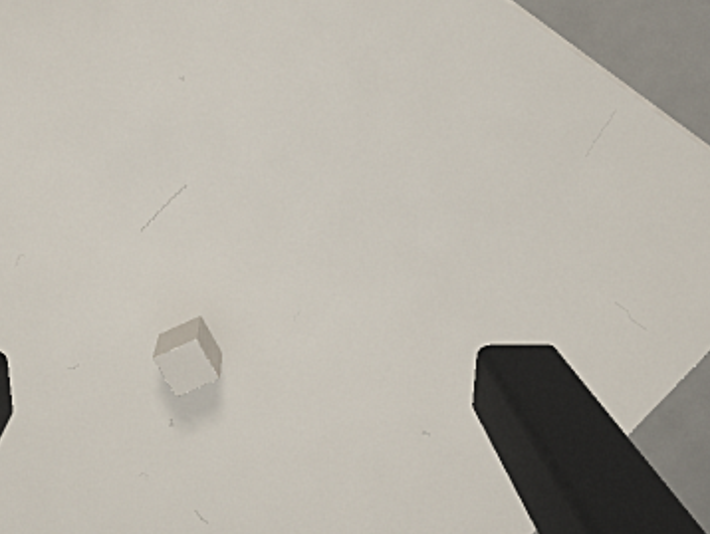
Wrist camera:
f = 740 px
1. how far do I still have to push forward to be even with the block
10.6 cm.
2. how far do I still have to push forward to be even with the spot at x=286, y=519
12.2 cm.
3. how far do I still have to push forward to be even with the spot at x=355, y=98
12.0 cm.
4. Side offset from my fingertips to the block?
Left: 1.8 cm.
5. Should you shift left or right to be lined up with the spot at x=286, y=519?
Right.
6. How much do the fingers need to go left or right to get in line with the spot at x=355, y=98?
Right: 3.7 cm.
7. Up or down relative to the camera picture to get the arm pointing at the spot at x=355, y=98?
Up.
